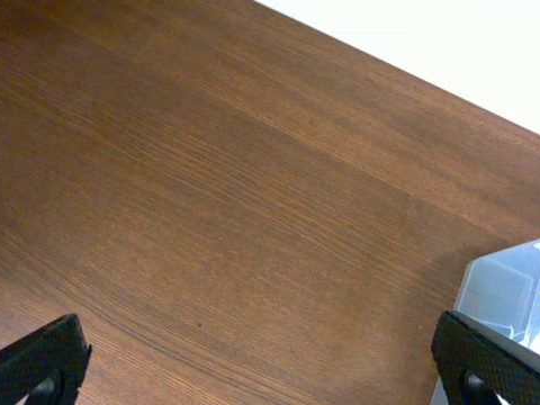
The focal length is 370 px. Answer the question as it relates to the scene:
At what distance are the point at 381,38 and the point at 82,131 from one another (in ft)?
1.186

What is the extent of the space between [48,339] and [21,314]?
34.5cm

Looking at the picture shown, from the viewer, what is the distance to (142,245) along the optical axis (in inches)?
14.92

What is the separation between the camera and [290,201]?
0.405 meters

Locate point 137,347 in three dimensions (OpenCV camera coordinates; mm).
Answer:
(-130, 142, 355)

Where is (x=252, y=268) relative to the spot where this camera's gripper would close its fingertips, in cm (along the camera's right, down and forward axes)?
(-1.6, 3.5, 28.9)

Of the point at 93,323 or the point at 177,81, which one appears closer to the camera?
the point at 93,323

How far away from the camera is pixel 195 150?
41.0 cm

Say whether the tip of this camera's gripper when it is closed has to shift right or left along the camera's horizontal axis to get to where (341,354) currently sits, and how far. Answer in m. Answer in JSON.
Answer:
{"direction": "right", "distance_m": 0.075}

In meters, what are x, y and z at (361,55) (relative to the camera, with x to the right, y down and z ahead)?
(0.115, -0.185, 0.460)

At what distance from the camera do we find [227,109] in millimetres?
425

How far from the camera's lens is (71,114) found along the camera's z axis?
40.7cm

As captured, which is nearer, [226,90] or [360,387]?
[360,387]

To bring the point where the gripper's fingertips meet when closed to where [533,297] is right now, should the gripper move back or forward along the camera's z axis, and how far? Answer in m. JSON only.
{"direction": "forward", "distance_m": 0.174}

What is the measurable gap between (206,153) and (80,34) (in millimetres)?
216

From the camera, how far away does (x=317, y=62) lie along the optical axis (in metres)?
0.452

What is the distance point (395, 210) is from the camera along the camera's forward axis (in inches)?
16.30

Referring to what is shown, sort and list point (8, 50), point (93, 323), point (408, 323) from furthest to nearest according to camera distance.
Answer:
point (8, 50) → point (408, 323) → point (93, 323)

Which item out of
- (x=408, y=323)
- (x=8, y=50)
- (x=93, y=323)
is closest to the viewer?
(x=93, y=323)

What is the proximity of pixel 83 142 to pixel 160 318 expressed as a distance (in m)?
0.210

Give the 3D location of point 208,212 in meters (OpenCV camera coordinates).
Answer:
(-0.066, 0.010, 0.394)

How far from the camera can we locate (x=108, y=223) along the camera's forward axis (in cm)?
38.1

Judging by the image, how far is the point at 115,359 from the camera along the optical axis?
0.350 metres

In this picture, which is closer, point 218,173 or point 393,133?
point 218,173

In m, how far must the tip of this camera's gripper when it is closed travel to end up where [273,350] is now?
0.294

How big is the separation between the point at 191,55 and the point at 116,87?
0.315ft
